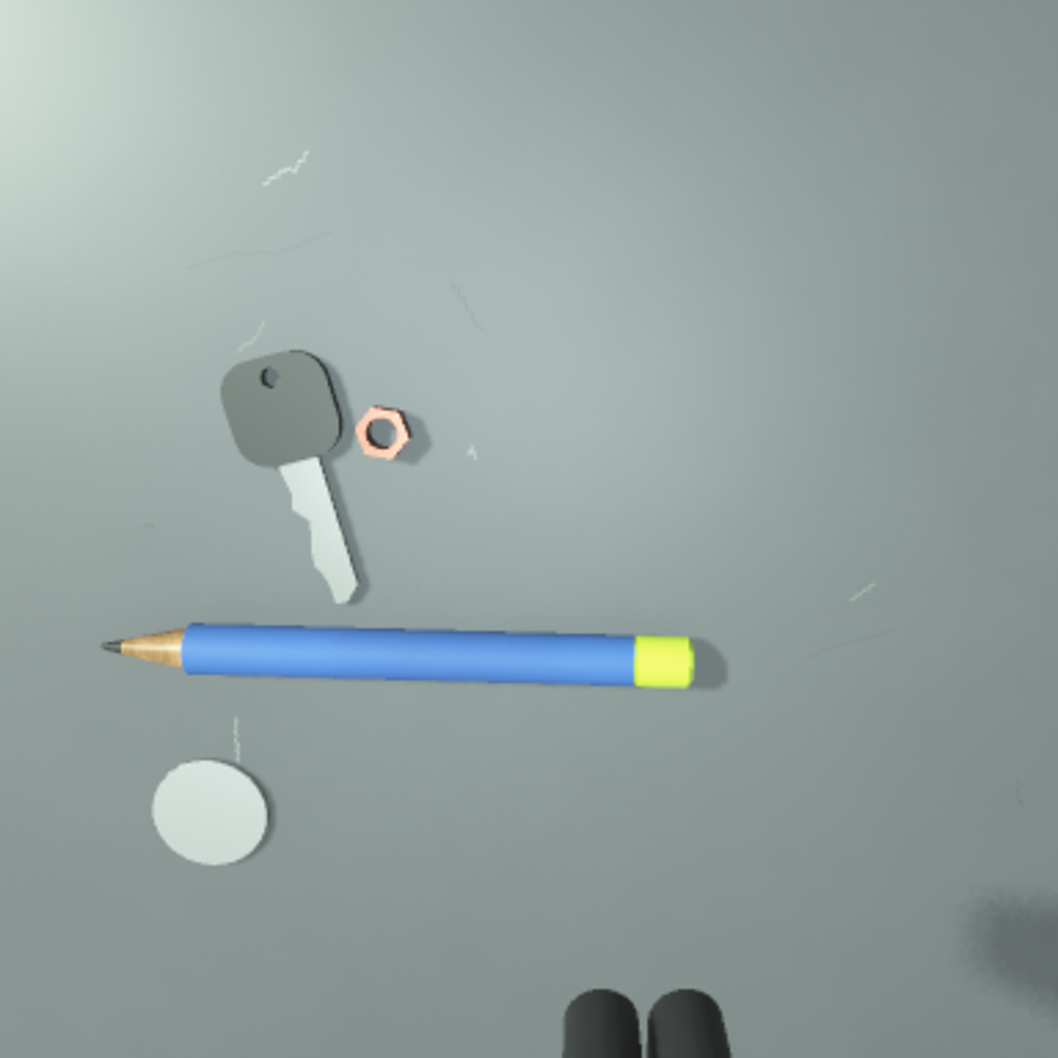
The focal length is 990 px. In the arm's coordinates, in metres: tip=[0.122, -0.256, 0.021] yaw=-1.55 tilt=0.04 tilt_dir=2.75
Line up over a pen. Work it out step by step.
Pen: pixel (417, 654)
Spot straight below the gripper: (618, 729)
Error right in the image: about -0.043 m
Error up in the image: about 0.021 m
Image right, in the arm's axes = (cos(yaw), sin(yaw)) = (cos(-1.55), sin(-1.55)) = (0.021, -1.000)
Image up, in the arm's axes = (-sin(yaw), cos(yaw)) = (1.000, 0.021)
Move = error right * image right + error up * image up = -0.043 * (0.021, -1.000) + 0.021 * (1.000, 0.021) = (0.020, 0.043) m
Goal = tip + move = (0.122, -0.256) + (0.020, 0.043) = (0.142, -0.213) m
Length of the move = sqrt(0.020^2 + 0.043^2) = 0.047 m
Already lined up (within 0.02 m)? 0.047 >= 0.02, so no
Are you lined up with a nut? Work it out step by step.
Nut: pixel (367, 431)
Spot straight below the gripper: (618, 729)
Error right in the image: about -0.054 m
Error up in the image: about 0.066 m
Image right, in the arm's axes = (cos(yaw), sin(yaw)) = (cos(-1.55), sin(-1.55)) = (0.021, -1.000)
Image up, in the arm's axes = (-sin(yaw), cos(yaw)) = (1.000, 0.021)
Move = error right * image right + error up * image up = -0.054 * (0.021, -1.000) + 0.066 * (1.000, 0.021) = (0.065, 0.055) m
Goal = tip + move = (0.122, -0.256) + (0.065, 0.055) = (0.187, -0.201) m
Length of the move = sqrt(0.065^2 + 0.055^2) = 0.085 m
Lined up (within 0.02 m)? 0.085 >= 0.02, so no
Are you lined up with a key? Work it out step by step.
Key: pixel (296, 444)
Spot straight below the gripper: (618, 729)
Error right in the image: about -0.068 m
Error up in the image: about 0.063 m
Image right, in the arm's axes = (cos(yaw), sin(yaw)) = (cos(-1.55), sin(-1.55)) = (0.021, -1.000)
Image up, in the arm's axes = (-sin(yaw), cos(yaw)) = (1.000, 0.021)
Move = error right * image right + error up * image up = -0.068 * (0.021, -1.000) + 0.063 * (1.000, 0.021) = (0.062, 0.069) m
Goal = tip + move = (0.122, -0.256) + (0.062, 0.069) = (0.184, -0.187) m
Length of the move = sqrt(0.062^2 + 0.069^2) = 0.093 m
Lined up (within 0.02 m)? 0.093 >= 0.02, so no
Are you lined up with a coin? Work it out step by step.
Coin: pixel (210, 811)
Spot straight below the gripper: (618, 729)
Error right in the image: about -0.091 m
Error up in the image: about -0.020 m
Image right, in the arm's axes = (cos(yaw), sin(yaw)) = (cos(-1.55), sin(-1.55)) = (0.021, -1.000)
Image up, in the arm's axes = (-sin(yaw), cos(yaw)) = (1.000, 0.021)
Move = error right * image right + error up * image up = -0.091 * (0.021, -1.000) + (-0.020) * (1.000, 0.021) = (-0.022, 0.091) m
Goal = tip + move = (0.122, -0.256) + (-0.022, 0.091) = (0.100, -0.165) m
Length of the move = sqrt((-0.022)^2 + 0.091^2) = 0.094 m
Lined up (within 0.02 m)? 0.094 >= 0.02, so no
